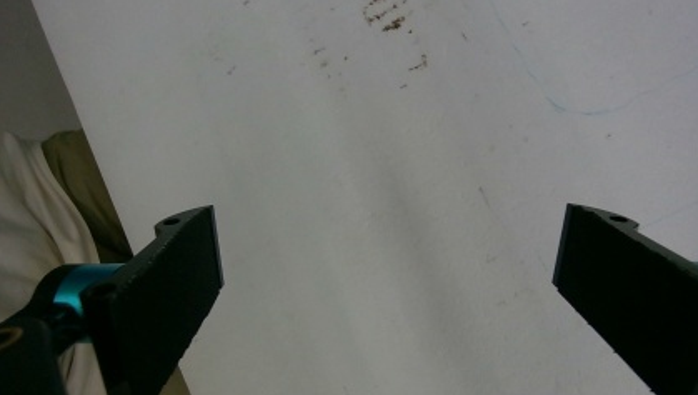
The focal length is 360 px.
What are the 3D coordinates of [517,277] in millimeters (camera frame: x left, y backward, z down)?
(-104, -223, 49)

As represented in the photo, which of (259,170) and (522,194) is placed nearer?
(522,194)

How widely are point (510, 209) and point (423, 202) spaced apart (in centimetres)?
5.4

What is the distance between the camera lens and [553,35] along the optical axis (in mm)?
231

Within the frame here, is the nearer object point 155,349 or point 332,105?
point 155,349

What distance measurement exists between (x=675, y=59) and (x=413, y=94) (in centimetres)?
15.9

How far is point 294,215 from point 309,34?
126 mm

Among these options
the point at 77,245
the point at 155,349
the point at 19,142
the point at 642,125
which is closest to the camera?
the point at 155,349

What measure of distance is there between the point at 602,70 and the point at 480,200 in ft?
0.366

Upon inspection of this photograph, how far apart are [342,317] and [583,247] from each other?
17.1 cm

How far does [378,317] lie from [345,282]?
30 mm

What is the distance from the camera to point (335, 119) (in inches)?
9.58

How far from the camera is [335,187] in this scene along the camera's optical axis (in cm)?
24.0

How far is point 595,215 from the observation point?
0.084m

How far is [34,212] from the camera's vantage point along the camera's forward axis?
0.345 m

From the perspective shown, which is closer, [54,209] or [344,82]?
[344,82]

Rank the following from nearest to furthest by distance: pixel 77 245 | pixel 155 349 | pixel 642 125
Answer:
pixel 155 349 → pixel 642 125 → pixel 77 245

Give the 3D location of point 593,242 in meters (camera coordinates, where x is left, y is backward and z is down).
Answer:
(-0.057, -0.085, 0.011)

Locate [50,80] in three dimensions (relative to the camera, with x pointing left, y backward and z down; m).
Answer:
(0.861, -1.030, -0.337)

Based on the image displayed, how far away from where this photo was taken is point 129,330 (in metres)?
0.062

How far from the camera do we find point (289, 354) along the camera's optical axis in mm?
235

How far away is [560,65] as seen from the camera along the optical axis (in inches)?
9.03

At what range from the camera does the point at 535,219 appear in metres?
0.225
